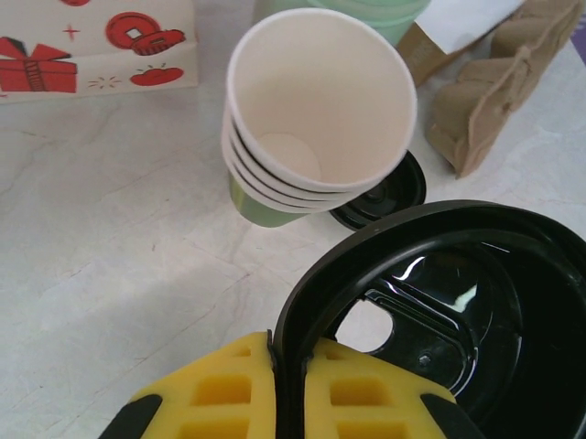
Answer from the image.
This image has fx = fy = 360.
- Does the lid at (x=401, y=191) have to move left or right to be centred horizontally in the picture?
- Left.
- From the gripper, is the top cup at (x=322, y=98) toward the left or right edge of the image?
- Right.
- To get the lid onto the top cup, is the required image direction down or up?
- Up.
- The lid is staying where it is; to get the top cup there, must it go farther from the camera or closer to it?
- Farther.
